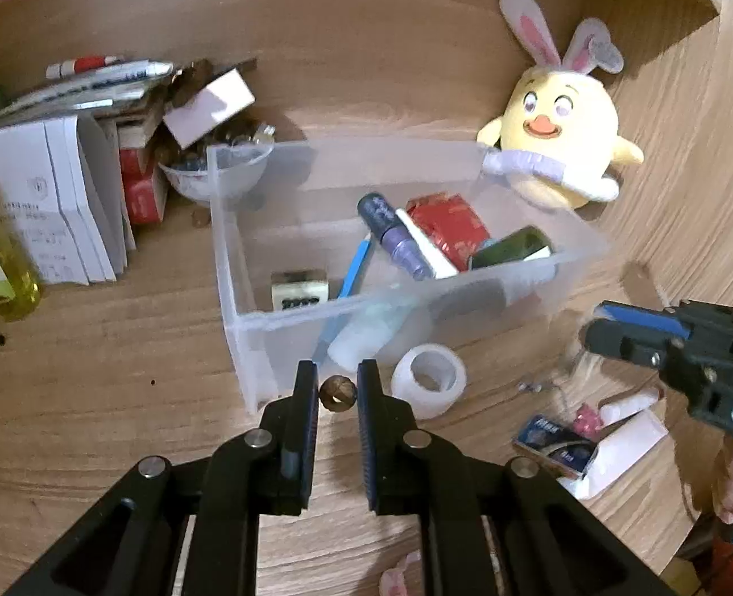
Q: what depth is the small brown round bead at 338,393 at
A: Roughly 12 cm from the viewpoint.
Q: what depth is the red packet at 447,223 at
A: Roughly 28 cm from the viewpoint.
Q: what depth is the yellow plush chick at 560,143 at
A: Roughly 31 cm from the viewpoint.
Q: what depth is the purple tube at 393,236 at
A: Roughly 26 cm from the viewpoint.
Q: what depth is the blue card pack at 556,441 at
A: Roughly 17 cm from the viewpoint.
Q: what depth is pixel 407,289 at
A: Roughly 15 cm from the viewpoint.
